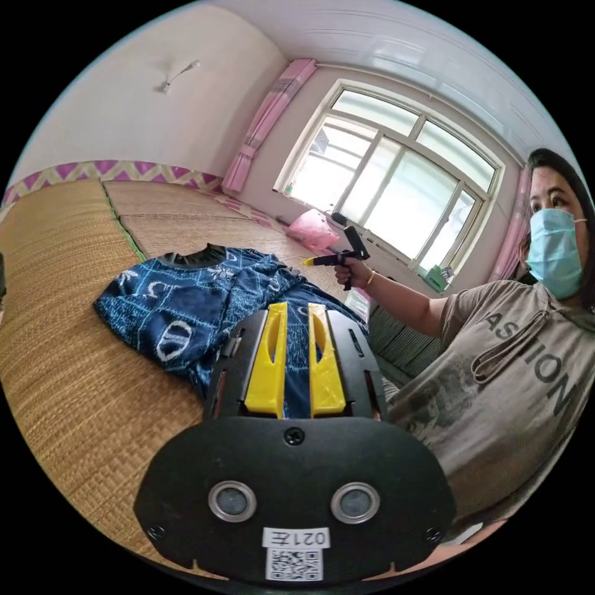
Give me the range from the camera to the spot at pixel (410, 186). about 1.43 m
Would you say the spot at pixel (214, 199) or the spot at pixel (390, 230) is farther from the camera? the spot at pixel (390, 230)
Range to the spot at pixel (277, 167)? about 1.71 m
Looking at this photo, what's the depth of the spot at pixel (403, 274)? about 1.64 m
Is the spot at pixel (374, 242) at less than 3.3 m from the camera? yes
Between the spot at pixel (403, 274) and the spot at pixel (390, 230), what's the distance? about 0.50 m
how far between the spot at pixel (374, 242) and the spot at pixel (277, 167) about 1.43 m
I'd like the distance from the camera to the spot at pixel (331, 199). about 1.80 m
